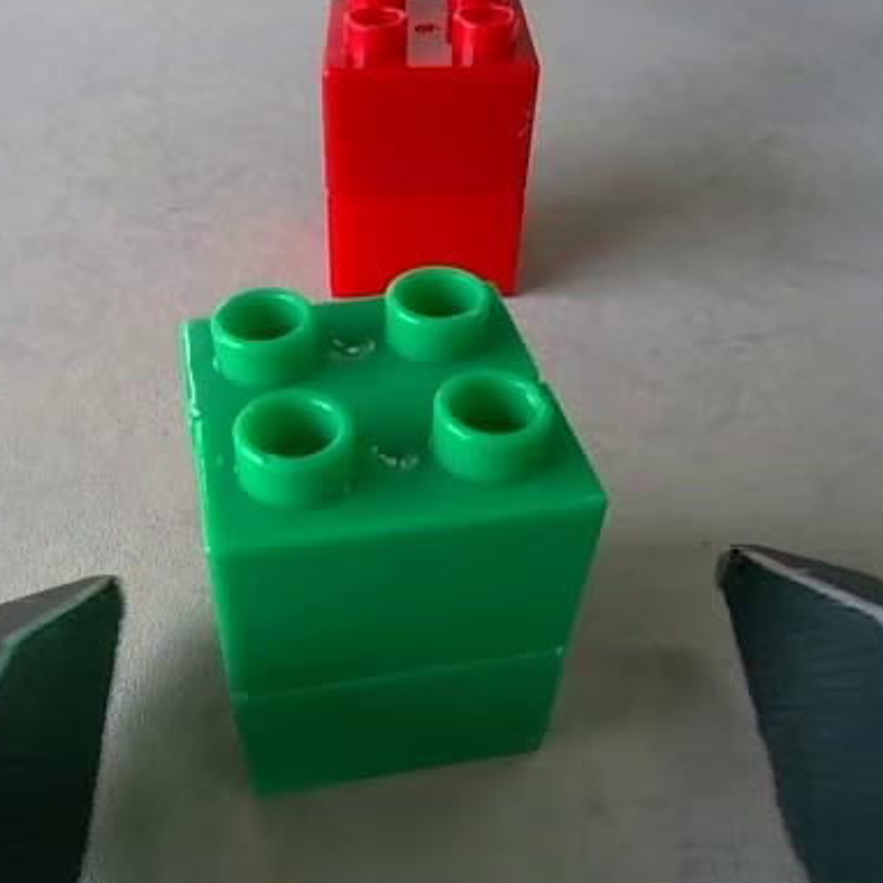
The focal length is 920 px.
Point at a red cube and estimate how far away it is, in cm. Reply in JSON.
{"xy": [427, 149], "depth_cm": 13.6}
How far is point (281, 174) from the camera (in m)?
0.183
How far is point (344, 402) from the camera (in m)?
0.085
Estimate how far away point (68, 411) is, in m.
0.138
